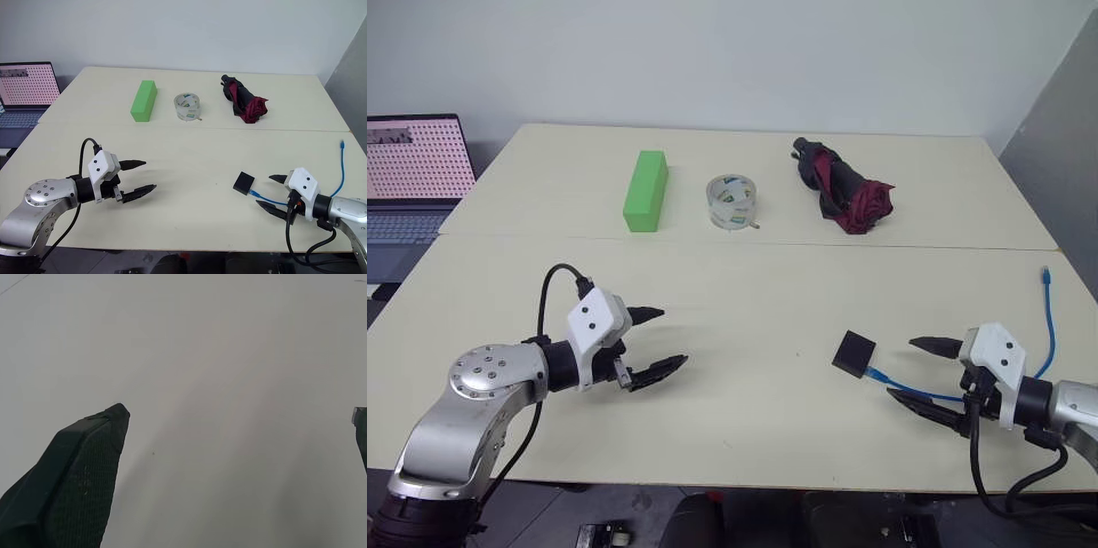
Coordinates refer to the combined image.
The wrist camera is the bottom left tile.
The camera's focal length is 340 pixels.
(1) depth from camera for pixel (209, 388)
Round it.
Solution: 18 cm
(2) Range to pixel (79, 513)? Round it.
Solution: 7 cm
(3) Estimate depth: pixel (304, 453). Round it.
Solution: 15 cm
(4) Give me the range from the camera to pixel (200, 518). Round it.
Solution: 14 cm
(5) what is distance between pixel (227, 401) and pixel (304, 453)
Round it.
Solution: 5 cm
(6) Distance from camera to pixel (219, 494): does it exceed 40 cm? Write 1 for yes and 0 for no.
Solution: 0
